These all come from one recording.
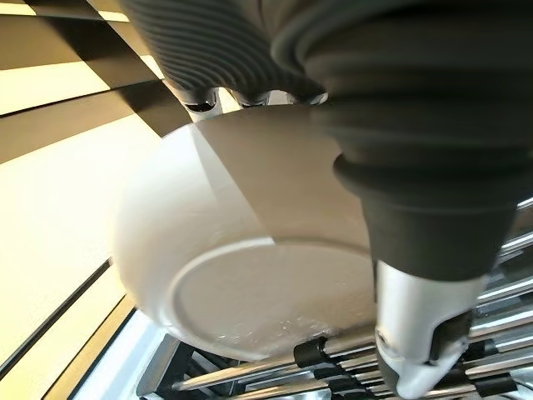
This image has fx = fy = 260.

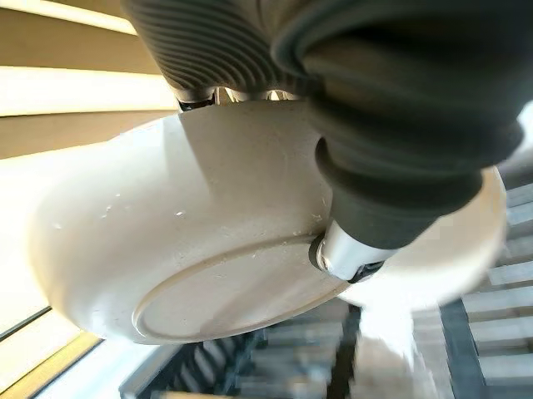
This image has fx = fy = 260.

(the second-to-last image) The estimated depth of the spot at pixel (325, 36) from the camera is 4.8 centimetres.
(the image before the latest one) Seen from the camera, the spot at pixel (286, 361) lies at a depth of 17.7 centimetres.
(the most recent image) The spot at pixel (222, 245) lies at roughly 9.4 centimetres from the camera.
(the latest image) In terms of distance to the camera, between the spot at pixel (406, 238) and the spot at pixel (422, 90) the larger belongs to the spot at pixel (406, 238).
